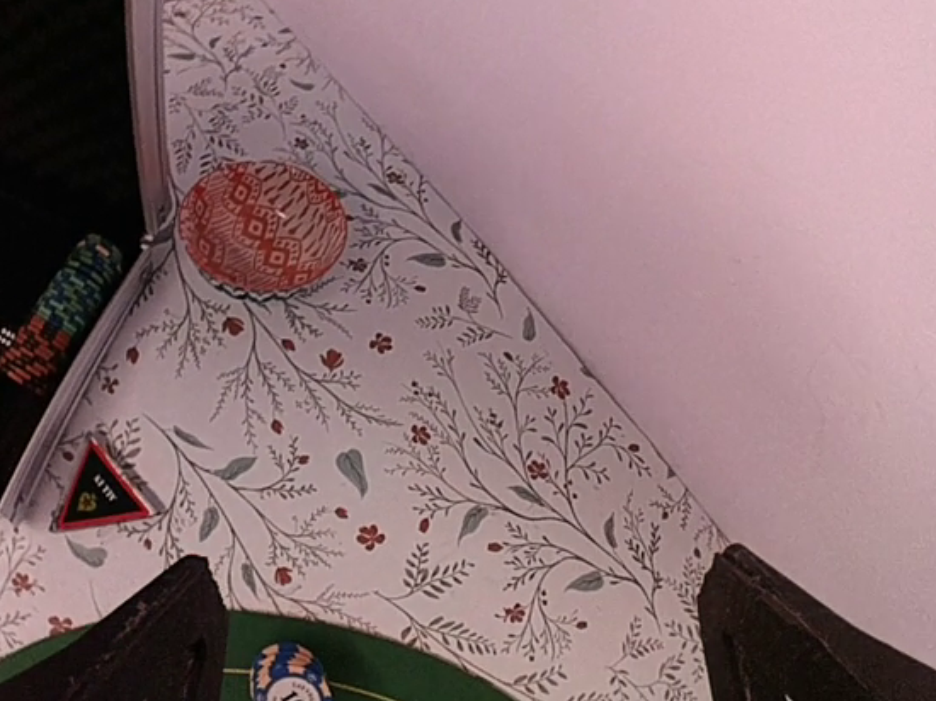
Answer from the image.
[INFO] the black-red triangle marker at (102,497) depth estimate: 286 millimetres
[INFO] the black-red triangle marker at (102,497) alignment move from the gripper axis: 210 millimetres to the left, 144 millimetres down
